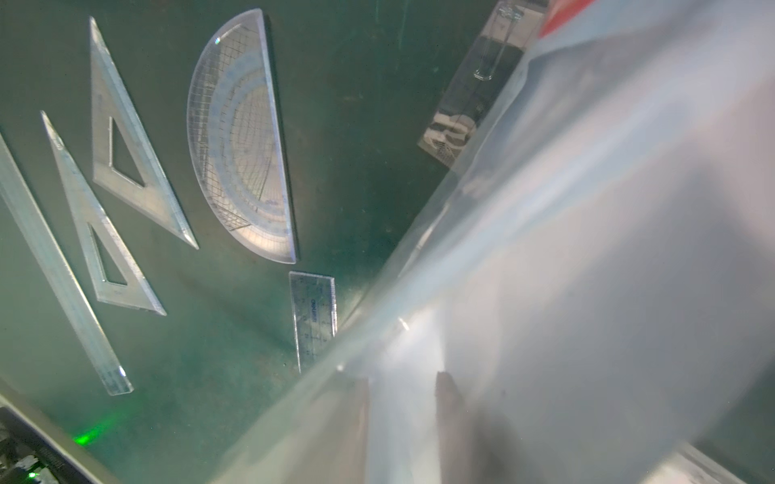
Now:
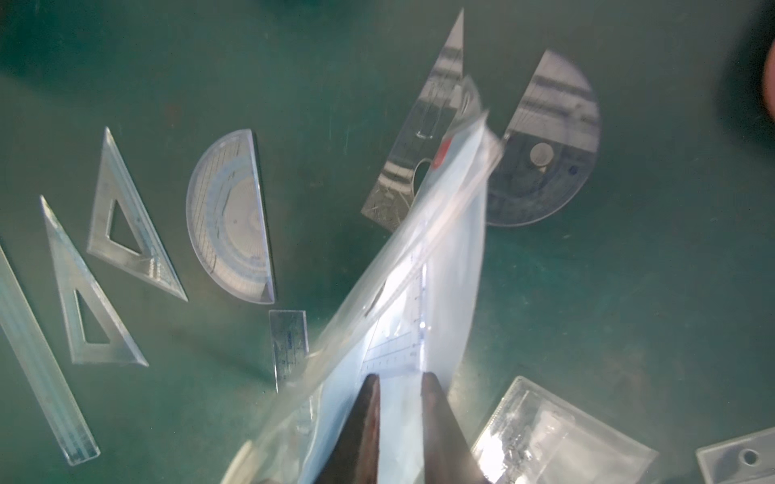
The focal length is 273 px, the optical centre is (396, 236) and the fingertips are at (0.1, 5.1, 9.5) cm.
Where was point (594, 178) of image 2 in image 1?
out of view
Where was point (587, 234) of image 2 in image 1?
out of view
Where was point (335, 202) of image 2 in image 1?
[379, 127]
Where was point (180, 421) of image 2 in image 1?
[200, 376]
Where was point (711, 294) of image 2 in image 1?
out of view
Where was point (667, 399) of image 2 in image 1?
out of view
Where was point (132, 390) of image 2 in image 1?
[154, 337]
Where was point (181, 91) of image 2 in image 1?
out of view
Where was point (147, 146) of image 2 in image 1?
[137, 42]
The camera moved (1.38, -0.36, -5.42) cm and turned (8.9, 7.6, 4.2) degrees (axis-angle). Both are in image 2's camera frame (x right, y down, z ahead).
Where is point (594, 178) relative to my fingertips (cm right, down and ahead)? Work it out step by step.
In image 1: out of view, so can't triangulate
Estimated depth ≈ 14.7 cm
Right of the camera ≈ 10.6 cm
Down from the camera ≈ -2.9 cm
Offset = (right, down, depth) - fingertips = (10.6, -2.9, 14.7) - (0.1, 5.1, 9.5) = (10.5, -8.0, 5.2) cm
Between the fingers? no
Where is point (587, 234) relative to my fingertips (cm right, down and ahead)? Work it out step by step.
In image 1: out of view, so can't triangulate
Estimated depth ≈ 15.0 cm
Right of the camera = (x - centre x) · depth / focal length = (587 - 396) · 15.0 / 273 = 10.5 cm
Down from the camera = (y - centre y) · depth / focal length = (234 - 236) · 15.0 / 273 = -0.1 cm
Offset = (right, down, depth) - fingertips = (10.5, -0.1, 15.0) - (0.1, 5.1, 9.5) = (10.4, -5.2, 5.5) cm
Between the fingers? no
